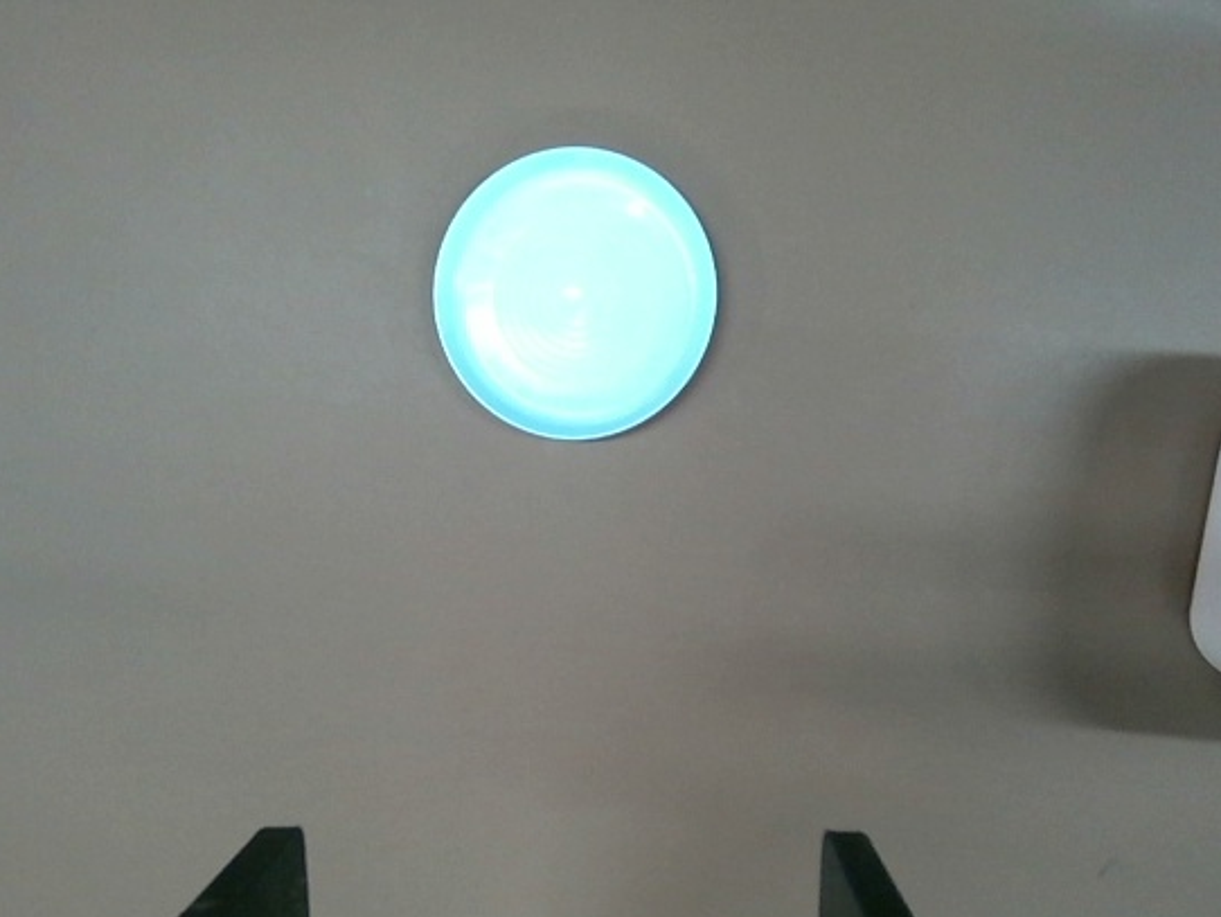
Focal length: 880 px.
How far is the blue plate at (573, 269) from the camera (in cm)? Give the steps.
True span ≈ 18.4 cm
Opposite edges: (574, 147), (574, 438)
Span in the image = 438 − 147 = 291 px
Distance = focal length × true span ÷ span in the image = 880 × 18.4 ÷ 291 = 55.6 cm
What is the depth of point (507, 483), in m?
0.60
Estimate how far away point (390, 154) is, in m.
0.58
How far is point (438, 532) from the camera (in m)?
0.61
